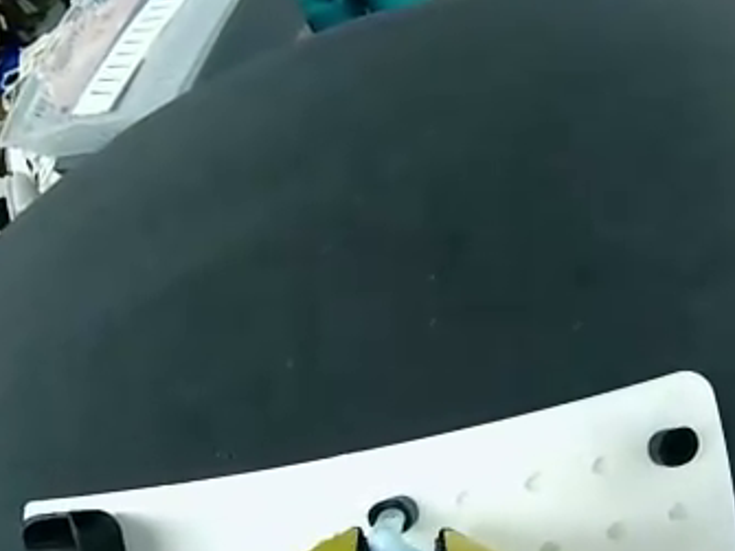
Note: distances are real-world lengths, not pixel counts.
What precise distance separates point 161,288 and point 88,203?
96 millimetres

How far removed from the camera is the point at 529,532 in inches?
4.18

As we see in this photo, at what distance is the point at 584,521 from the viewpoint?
0.336 ft

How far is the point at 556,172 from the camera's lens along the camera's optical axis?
15.1 cm

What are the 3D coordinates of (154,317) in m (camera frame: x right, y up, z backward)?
(-0.091, -0.015, -0.182)

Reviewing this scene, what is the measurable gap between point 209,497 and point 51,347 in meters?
0.137

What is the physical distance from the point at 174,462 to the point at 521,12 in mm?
244

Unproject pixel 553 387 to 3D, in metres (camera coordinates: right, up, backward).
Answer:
(0.055, -0.032, -0.126)

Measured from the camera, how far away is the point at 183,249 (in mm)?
189

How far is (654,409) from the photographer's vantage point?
4.21 inches

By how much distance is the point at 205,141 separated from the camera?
0.210 meters

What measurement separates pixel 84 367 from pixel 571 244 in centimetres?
21.3

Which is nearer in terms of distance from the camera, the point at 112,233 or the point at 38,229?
the point at 112,233

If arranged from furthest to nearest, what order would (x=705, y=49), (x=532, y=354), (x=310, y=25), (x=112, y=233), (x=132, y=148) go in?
(x=310, y=25)
(x=132, y=148)
(x=112, y=233)
(x=705, y=49)
(x=532, y=354)

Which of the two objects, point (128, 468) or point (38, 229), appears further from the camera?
point (38, 229)

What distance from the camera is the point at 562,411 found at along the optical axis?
115mm

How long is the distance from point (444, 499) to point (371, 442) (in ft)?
0.100

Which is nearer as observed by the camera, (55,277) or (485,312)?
(485,312)

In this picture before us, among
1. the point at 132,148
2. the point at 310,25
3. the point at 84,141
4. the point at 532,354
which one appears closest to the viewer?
the point at 532,354

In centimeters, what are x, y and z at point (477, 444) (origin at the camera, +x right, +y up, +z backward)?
(3.0, -4.6, -11.9)

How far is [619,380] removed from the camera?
0.396ft

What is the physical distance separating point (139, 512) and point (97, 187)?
0.178 m

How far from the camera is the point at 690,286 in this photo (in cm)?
12.3
